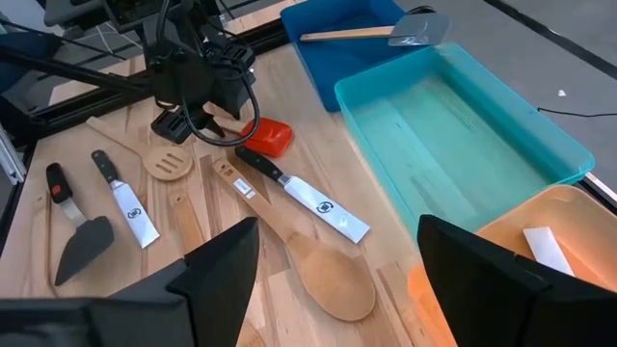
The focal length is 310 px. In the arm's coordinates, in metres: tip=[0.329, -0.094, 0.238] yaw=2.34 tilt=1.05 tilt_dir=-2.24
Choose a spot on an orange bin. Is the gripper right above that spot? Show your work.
Orange bin: pixel (562, 208)
Where the gripper would land: below the picture
Error right in the picture ~ 0.190 m
Error up in the picture ~ 0.113 m
Picture right, in the arm's axes = (cos(yaw), sin(yaw)) = (cos(2.34), sin(2.34)) = (-0.696, 0.718)
Picture up, in the arm's axes = (-sin(yaw), cos(yaw)) = (-0.718, -0.696)
Move = error right * picture right + error up * picture up = 0.190 * (-0.696, 0.718) + 0.113 * (-0.718, -0.696) = (-0.213, 0.058) m
Target = tip + move = (0.329, -0.094) + (-0.213, 0.058) = (0.116, -0.036) m
Length of the move = sqrt((-0.213)**2 + 0.058**2) = 0.221 m
Lined up (within 0.02 m)? 0.221 >= 0.02, so no
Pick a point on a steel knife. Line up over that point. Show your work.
Steel knife: pixel (348, 225)
Where the gripper would land: below the picture
Error right in the picture ~ -0.025 m
Error up in the picture ~ 0.135 m
Picture right, in the arm's axes = (cos(yaw), sin(yaw)) = (cos(2.34), sin(2.34)) = (-0.696, 0.718)
Picture up, in the arm's axes = (-sin(yaw), cos(yaw)) = (-0.718, -0.696)
Move = error right * picture right + error up * picture up = -0.025 * (-0.696, 0.718) + 0.135 * (-0.718, -0.696) = (-0.080, -0.112) m
Target = tip + move = (0.329, -0.094) + (-0.080, -0.112) = (0.249, -0.206) m
Length of the move = sqrt((-0.080)**2 + (-0.112)**2) = 0.138 m
Already lined up (within 0.02 m)? 0.138 >= 0.02, so no
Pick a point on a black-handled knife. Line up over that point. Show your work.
Black-handled knife: pixel (249, 155)
Where the gripper would land: below the picture
Error right in the picture ~ -0.163 m
Error up in the picture ~ 0.258 m
Picture right, in the arm's axes = (cos(yaw), sin(yaw)) = (cos(2.34), sin(2.34)) = (-0.696, 0.718)
Picture up, in the arm's axes = (-sin(yaw), cos(yaw)) = (-0.718, -0.696)
Move = error right * picture right + error up * picture up = -0.163 * (-0.696, 0.718) + 0.258 * (-0.718, -0.696) = (-0.072, -0.297) m
Target = tip + move = (0.329, -0.094) + (-0.072, -0.297) = (0.257, -0.391) m
Length of the move = sqrt((-0.072)**2 + (-0.297)**2) = 0.306 m
Already lined up (within 0.02 m)? 0.306 >= 0.02, so no
